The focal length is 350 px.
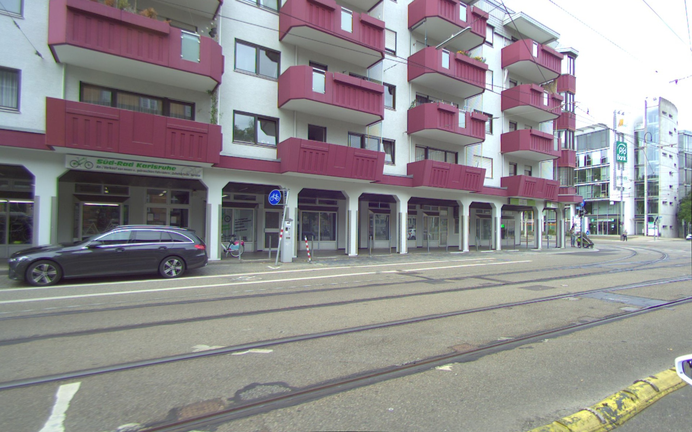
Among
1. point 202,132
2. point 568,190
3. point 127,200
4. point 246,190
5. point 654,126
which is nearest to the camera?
point 202,132

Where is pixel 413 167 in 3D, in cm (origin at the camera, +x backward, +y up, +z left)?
(-1832, 252, -336)

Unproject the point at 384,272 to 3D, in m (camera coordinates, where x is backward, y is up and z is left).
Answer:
(-10.90, -1.60, -1.10)

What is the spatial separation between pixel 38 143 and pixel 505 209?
31.3 m

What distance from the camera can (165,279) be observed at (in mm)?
9844

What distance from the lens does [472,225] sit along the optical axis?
28.1 meters

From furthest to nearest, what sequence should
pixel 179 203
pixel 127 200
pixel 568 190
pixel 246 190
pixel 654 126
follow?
1. pixel 654 126
2. pixel 568 190
3. pixel 246 190
4. pixel 179 203
5. pixel 127 200

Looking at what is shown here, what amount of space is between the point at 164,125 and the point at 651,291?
46.0 feet

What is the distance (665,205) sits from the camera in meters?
67.0

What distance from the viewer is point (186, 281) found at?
9.13 m

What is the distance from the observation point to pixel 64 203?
46.9ft

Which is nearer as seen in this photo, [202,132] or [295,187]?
[202,132]

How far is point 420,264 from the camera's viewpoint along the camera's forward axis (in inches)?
528

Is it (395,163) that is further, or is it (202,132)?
(395,163)

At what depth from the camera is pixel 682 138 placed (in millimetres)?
72738

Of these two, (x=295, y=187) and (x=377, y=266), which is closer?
(x=377, y=266)

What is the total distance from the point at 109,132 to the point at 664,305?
1436cm

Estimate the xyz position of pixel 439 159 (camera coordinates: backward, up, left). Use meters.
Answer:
(-20.92, 3.35, -5.33)

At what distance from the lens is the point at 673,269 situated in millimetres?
12437

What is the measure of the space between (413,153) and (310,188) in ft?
22.0

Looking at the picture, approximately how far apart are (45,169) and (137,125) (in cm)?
307

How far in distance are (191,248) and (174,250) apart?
1.57 feet

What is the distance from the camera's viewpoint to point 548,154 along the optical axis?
24.9 meters
